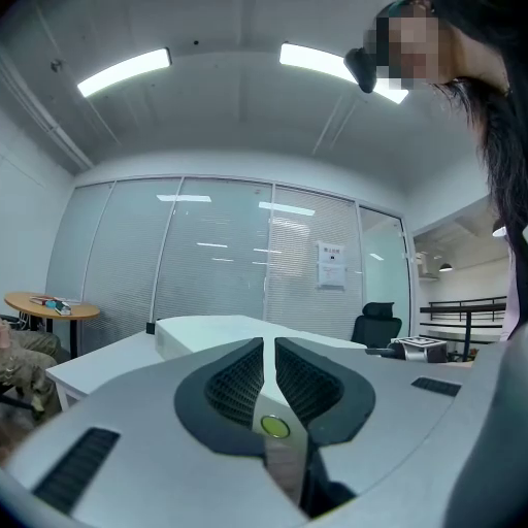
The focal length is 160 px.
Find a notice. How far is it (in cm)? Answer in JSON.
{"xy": [331, 269], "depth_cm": 153.0}
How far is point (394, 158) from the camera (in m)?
1.933
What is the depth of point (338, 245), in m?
1.594
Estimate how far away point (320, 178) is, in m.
1.751
